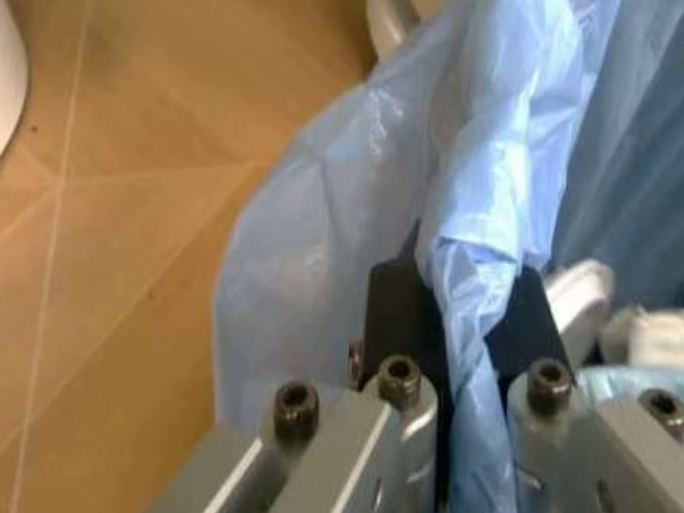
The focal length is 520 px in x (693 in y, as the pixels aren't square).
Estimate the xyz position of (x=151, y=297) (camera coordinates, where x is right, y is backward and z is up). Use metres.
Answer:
(-0.177, -0.514, -0.029)

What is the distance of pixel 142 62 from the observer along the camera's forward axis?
0.64 meters

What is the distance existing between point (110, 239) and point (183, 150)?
0.344 feet

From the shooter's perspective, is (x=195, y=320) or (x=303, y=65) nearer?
(x=195, y=320)

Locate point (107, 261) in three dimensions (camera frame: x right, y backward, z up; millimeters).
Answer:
(-223, -529, -3)

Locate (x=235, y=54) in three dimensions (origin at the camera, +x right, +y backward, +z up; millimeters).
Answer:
(-128, -655, 186)

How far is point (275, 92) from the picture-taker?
2.069 feet

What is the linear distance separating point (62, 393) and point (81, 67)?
0.991 feet

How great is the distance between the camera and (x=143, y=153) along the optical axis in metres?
0.58

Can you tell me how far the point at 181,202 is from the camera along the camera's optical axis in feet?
1.84

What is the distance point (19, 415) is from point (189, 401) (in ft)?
0.44

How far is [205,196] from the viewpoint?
0.57 meters

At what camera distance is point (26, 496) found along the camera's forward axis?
0.44 m

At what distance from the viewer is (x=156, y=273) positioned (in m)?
0.53

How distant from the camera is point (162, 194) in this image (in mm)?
564

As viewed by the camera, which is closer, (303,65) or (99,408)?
(99,408)

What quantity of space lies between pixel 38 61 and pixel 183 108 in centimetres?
17.1

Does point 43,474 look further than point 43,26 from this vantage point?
No

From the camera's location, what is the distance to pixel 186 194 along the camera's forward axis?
22.25 inches

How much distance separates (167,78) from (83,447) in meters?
0.33

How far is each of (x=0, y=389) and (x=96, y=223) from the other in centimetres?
13.8
